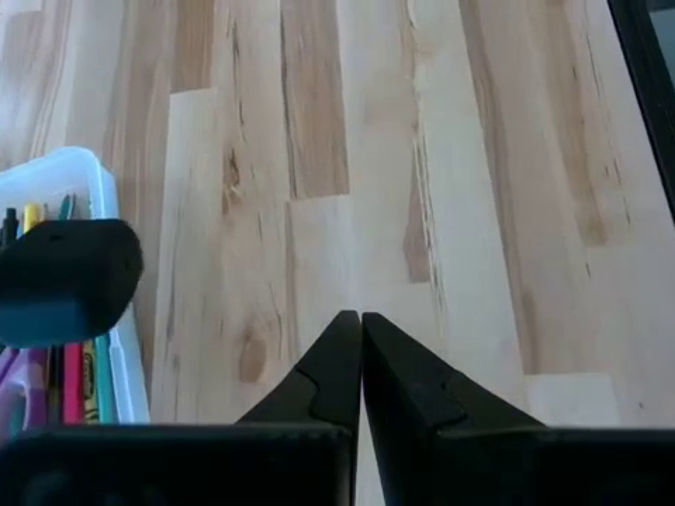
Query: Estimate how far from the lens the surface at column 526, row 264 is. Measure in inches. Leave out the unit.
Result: 10.6
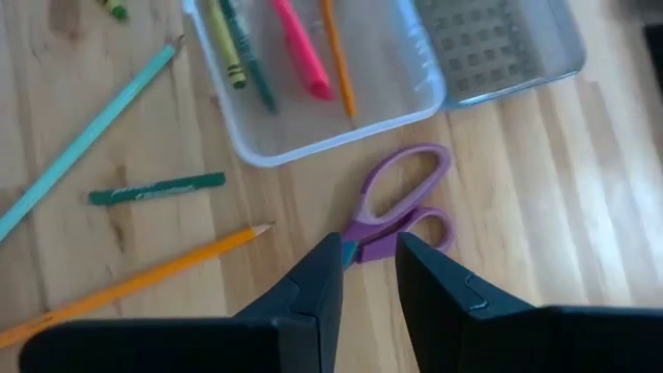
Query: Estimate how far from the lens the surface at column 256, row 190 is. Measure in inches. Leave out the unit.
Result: 8.3
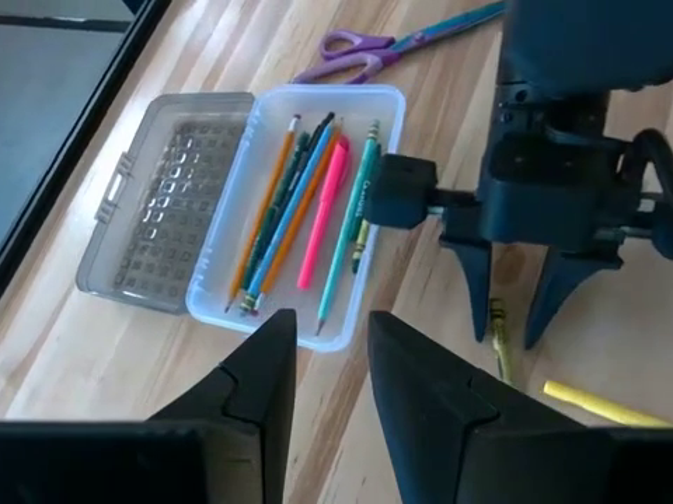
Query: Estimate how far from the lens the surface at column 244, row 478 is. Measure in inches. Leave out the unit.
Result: 1.9
